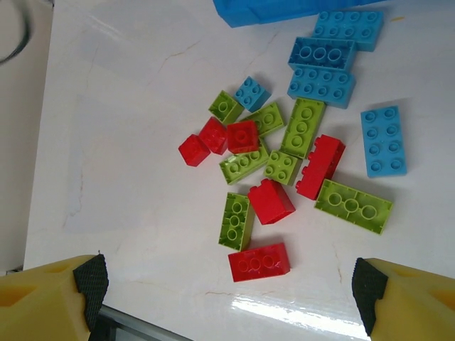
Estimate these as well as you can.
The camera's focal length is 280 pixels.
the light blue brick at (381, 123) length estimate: 6 centimetres
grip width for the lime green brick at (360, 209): 3 centimetres
